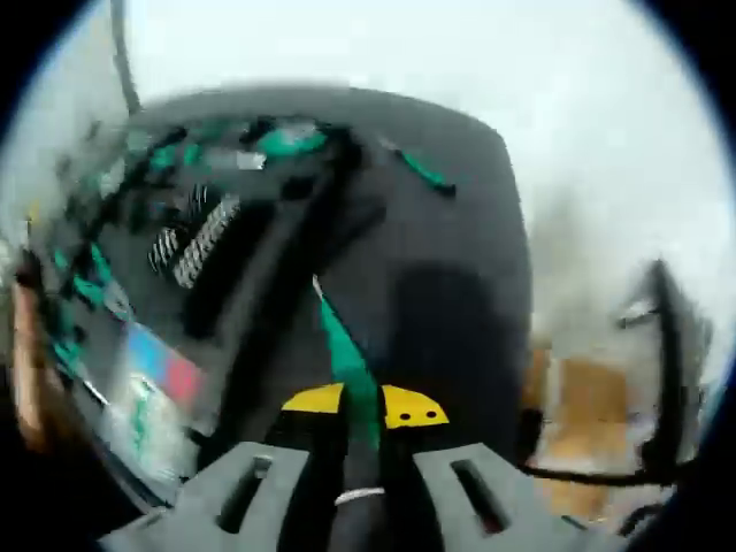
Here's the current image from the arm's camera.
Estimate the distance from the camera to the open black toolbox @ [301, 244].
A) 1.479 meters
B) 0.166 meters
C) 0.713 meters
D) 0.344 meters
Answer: B) 0.166 meters
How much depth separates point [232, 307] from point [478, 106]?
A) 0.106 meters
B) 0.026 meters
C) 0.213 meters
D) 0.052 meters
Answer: C) 0.213 meters
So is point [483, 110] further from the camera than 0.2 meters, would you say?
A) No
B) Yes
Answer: B) Yes
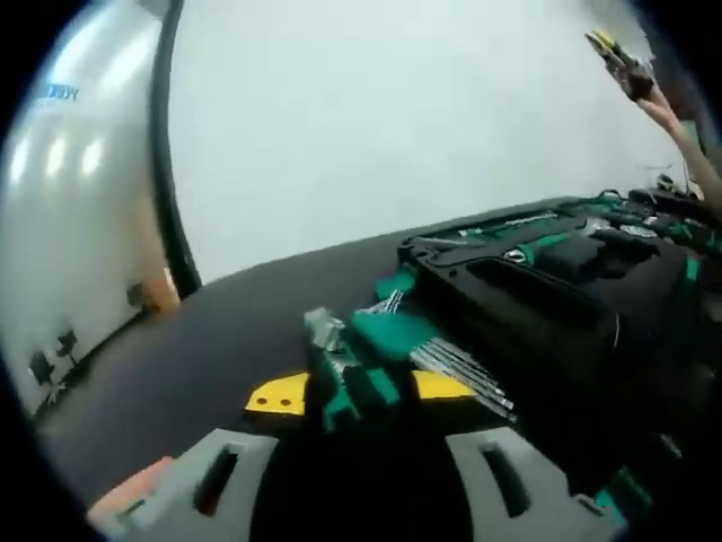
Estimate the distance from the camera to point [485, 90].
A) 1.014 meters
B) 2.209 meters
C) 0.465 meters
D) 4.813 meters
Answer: C) 0.465 meters
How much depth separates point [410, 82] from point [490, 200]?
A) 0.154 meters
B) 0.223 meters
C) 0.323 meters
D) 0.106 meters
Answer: D) 0.106 meters
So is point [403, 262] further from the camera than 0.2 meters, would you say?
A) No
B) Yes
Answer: B) Yes
